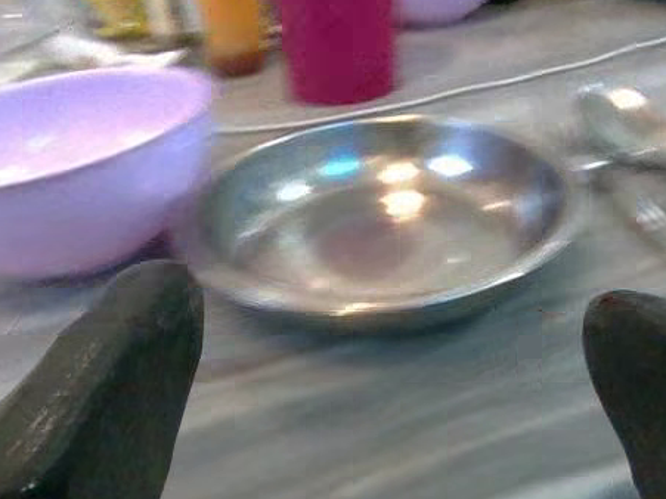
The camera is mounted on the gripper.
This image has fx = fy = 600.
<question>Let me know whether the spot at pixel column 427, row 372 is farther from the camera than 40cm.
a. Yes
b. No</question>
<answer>b. No</answer>
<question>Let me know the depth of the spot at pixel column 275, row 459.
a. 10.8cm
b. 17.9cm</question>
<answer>b. 17.9cm</answer>
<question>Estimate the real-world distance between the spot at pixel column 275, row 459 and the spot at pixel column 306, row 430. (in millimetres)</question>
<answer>13mm</answer>
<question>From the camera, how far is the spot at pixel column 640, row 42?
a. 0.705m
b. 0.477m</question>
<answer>b. 0.477m</answer>
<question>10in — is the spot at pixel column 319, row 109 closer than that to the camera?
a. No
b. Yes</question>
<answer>a. No</answer>
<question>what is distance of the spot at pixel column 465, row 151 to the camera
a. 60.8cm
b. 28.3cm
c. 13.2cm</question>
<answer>b. 28.3cm</answer>
